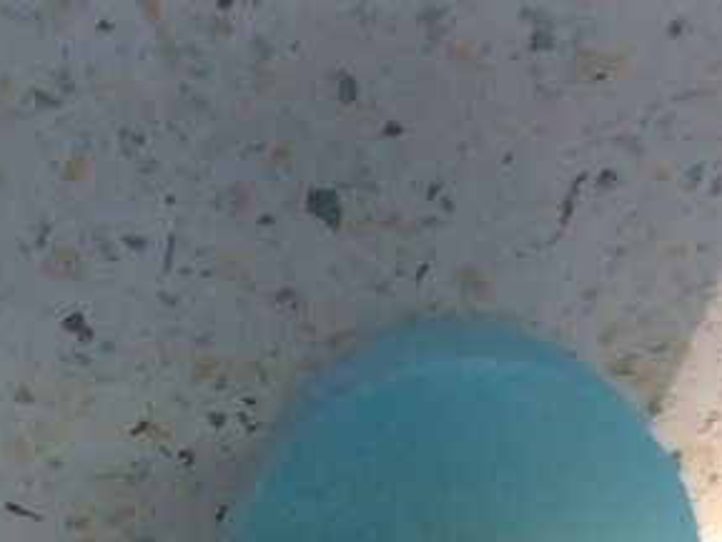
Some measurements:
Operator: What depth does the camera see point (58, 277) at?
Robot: 9.8 centimeters.
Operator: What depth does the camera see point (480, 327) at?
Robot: 9.5 centimeters.
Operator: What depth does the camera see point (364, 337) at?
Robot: 10.0 centimeters.
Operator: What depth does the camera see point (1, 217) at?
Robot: 9.7 centimeters.
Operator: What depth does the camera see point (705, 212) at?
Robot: 10.0 centimeters.
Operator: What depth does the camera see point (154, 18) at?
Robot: 9.5 centimeters.
